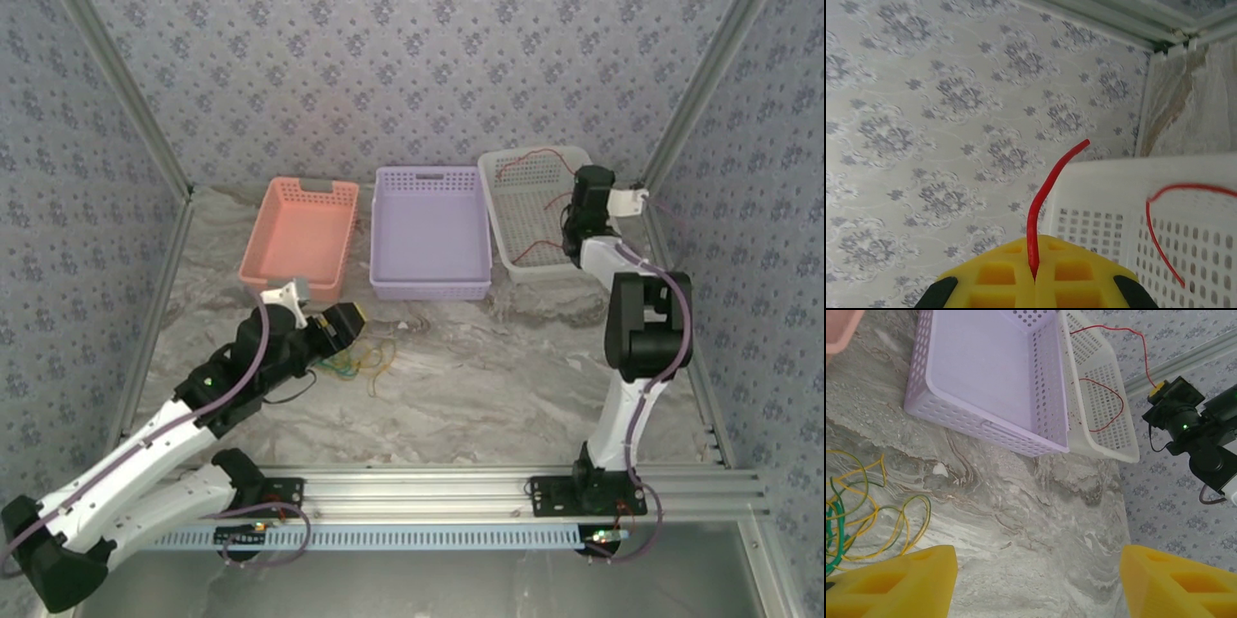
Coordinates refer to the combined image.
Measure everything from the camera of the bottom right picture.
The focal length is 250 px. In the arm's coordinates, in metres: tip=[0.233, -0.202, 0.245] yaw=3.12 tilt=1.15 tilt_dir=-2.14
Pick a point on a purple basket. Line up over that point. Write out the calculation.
Purple basket: pixel (986, 368)
Where the gripper would land: (849, 574)
Offset right in the picture ≈ 0.112 m
Offset up in the picture ≈ 0.336 m
Picture right, in the arm's axes = (cos(yaw), sin(yaw)) = (cos(3.12), sin(3.12)) = (-1.000, 0.022)
Picture up, in the arm's axes = (-sin(yaw), cos(yaw)) = (-0.022, -1.000)
Move = offset right × picture right + offset up × picture up = 0.112 × (-1.000, 0.022) + 0.336 × (-0.022, -1.000) = (-0.119, -0.334) m
New position = tip + move = (0.233, -0.202) + (-0.119, -0.334) = (0.114, -0.536) m
Distance to move = √((-0.119)² + (-0.334)²) = 0.355 m
Lined up before moving (within 0.02 m)? 0.355 ≥ 0.02, so no
